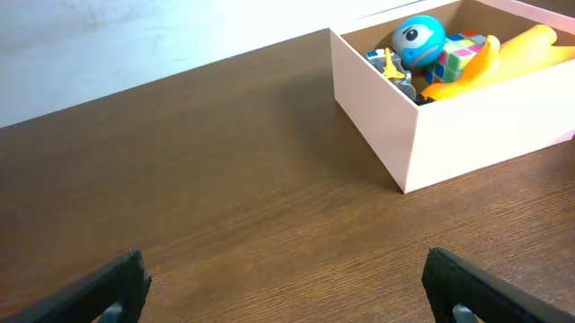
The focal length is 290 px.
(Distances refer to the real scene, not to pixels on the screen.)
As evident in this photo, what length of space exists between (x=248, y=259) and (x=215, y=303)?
4.6 cm

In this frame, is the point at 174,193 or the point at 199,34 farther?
the point at 199,34

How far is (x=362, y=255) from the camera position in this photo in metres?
0.254

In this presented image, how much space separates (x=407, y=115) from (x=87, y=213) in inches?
14.65

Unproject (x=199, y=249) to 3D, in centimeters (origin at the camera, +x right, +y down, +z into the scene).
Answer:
(-8.9, 8.6, 28.6)

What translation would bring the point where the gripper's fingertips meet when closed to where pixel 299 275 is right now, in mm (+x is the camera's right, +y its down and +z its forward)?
(10, 64, 155)

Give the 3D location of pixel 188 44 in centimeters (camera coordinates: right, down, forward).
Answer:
(-19.3, -22.6, 55.5)

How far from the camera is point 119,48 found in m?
0.527

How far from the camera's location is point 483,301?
6.8 centimetres

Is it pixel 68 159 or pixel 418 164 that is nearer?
pixel 418 164

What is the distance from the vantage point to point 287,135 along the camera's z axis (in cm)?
38.7

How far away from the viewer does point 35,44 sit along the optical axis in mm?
491

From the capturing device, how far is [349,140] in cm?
35.8

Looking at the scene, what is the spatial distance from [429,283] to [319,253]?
6.87 inches

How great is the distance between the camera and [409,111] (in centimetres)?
22.9

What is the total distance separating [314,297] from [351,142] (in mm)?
188

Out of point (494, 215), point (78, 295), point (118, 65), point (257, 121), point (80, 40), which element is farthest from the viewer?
point (118, 65)

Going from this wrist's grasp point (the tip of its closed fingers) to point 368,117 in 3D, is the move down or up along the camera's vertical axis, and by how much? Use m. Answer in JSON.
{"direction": "up", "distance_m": 0.082}

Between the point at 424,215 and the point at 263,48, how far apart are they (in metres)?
0.464

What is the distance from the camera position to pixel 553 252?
22.7 cm

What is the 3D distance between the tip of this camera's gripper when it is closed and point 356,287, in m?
0.166

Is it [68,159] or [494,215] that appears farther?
[68,159]

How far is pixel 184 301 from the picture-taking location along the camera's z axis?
0.252 m

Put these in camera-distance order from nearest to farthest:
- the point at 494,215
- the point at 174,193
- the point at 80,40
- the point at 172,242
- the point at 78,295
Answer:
the point at 78,295
the point at 494,215
the point at 172,242
the point at 174,193
the point at 80,40

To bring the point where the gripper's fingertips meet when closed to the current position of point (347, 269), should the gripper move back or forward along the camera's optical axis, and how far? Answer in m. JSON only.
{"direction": "forward", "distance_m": 0.152}

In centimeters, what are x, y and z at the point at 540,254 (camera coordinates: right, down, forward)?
(19.8, 7.3, 22.8)

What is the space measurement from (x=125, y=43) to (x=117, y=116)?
0.137m
